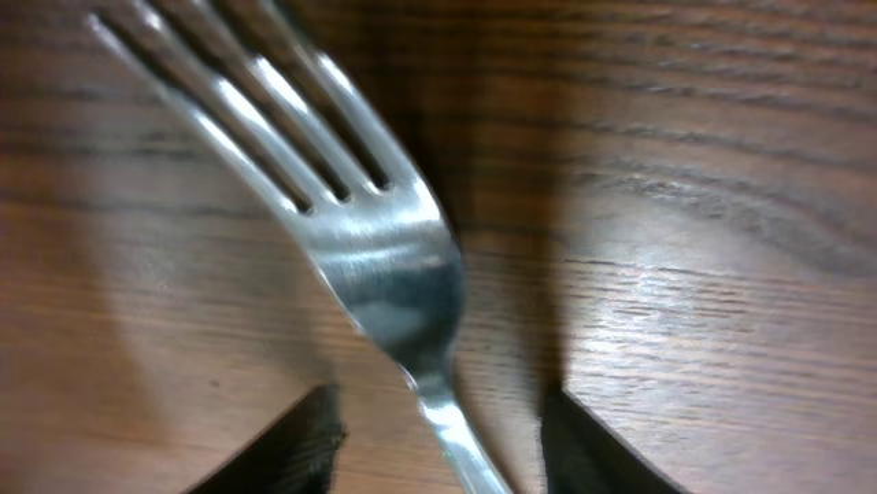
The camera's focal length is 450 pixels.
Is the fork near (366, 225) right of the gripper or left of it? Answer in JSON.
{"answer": "left"}
